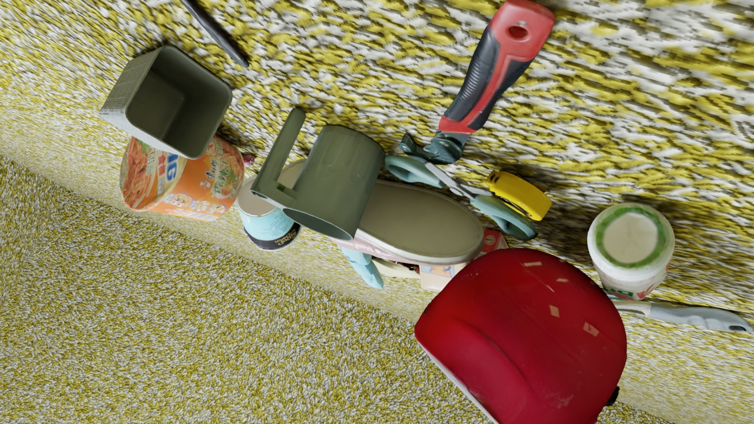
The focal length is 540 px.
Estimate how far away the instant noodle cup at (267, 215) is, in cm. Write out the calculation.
Opposite edges: (241, 185), (293, 241)
True size across the line of sight ≈ 13.1 cm
Size in pixels = √((293 − 241)² + (241 − 185)²) = 76 px
Depth = focal length × true size ÷ size in pixels = 540 × 13.1 ÷ 76 = 93.1 cm
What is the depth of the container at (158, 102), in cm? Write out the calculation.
Opposite edges: (121, 73), (217, 129)
True size across the line of sight ≈ 12.1 cm
Size in pixels = √((217 − 121)² + (129 − 73)²) = 111 px
Depth = focal length × true size ÷ size in pixels = 540 × 12.1 ÷ 111 = 58.9 cm
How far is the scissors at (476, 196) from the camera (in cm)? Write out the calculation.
Opposite edges: (386, 156), (537, 232)
True size across the line of sight ≈ 17.5 cm
Size in pixels = √((537 − 386)² + (232 − 156)²) = 169 px
Depth = focal length × true size ÷ size in pixels = 540 × 17.5 ÷ 169 = 55.9 cm
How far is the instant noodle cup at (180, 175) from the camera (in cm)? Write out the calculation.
Opposite edges: (119, 178), (243, 178)
True size across the line of sight ≈ 17.3 cm
Size in pixels = 243 − 119 = 124 px
Depth = focal length × true size ÷ size in pixels = 540 × 17.3 ÷ 124 = 75.3 cm
